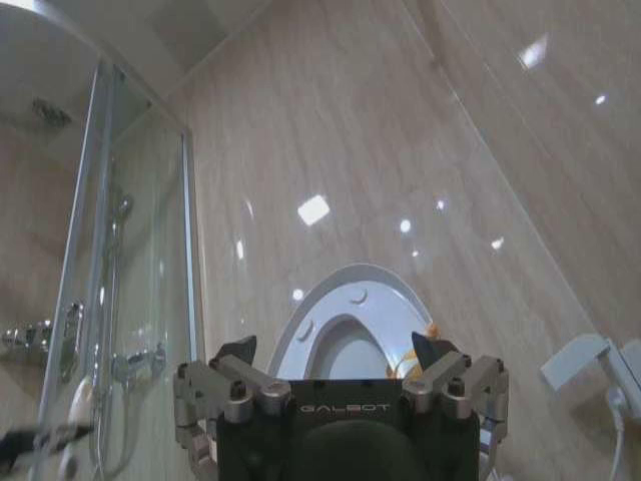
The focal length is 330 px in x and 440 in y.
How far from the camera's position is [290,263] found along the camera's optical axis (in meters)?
1.121

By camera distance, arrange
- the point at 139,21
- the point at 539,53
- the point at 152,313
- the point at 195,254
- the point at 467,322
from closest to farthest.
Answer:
the point at 539,53 → the point at 467,322 → the point at 152,313 → the point at 195,254 → the point at 139,21

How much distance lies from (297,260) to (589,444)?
0.808 metres

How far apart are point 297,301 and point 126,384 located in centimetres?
52.4

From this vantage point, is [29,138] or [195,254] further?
[29,138]

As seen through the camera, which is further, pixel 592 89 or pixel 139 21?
pixel 139 21

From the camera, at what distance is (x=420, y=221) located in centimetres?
95.1

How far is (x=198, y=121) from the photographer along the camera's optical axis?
66.02 inches

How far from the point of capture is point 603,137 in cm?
36.9

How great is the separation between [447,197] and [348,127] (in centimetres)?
43.6

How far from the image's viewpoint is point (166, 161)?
1473 millimetres

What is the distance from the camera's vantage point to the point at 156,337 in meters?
1.102

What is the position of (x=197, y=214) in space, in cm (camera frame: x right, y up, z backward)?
(-56.1, 10.2, -143.1)

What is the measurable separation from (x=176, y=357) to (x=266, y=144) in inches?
28.00

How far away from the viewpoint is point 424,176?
0.995 meters

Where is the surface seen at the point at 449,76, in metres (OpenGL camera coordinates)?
(0.393, 0.404, -1.041)

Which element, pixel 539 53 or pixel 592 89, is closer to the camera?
pixel 592 89

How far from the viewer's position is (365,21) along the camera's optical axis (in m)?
1.338

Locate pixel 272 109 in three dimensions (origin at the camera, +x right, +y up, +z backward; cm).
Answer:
(-23.1, 44.6, -143.0)

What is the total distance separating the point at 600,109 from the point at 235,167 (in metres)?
1.274

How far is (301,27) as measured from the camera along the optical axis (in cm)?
152.5

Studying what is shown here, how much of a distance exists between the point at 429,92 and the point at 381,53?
26.2 centimetres

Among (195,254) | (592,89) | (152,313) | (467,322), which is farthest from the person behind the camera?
(195,254)
